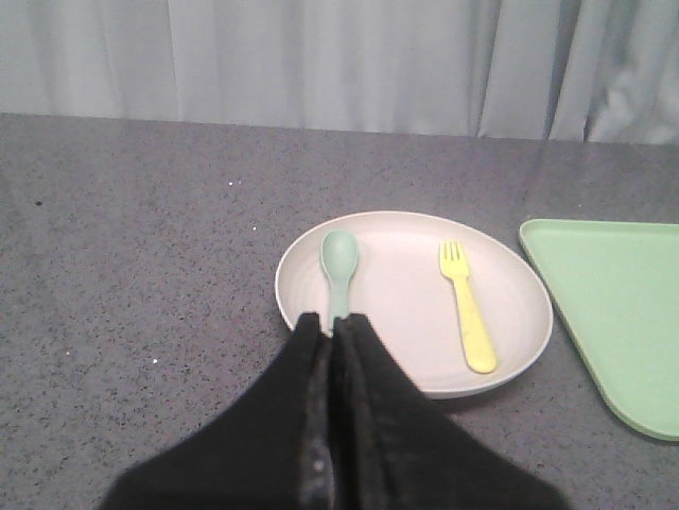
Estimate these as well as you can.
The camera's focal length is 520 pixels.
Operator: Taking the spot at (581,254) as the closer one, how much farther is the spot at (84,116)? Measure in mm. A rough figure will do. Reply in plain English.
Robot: Depth difference is 244 mm.
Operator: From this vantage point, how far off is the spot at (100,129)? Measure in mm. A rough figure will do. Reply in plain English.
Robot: It's roughly 741 mm from the lens.
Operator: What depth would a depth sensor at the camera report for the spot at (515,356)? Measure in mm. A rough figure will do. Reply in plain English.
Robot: That's 396 mm.
